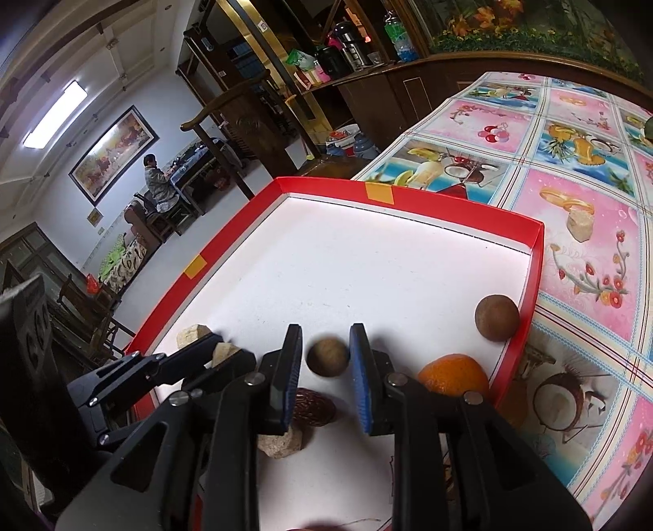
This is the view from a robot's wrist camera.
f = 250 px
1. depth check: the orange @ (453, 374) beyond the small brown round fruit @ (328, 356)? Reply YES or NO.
NO
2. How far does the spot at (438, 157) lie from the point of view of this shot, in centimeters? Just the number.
21.8
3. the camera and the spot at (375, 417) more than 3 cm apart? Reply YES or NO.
YES
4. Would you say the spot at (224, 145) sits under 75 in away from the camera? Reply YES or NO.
NO
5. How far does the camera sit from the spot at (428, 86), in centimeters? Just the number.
96.3
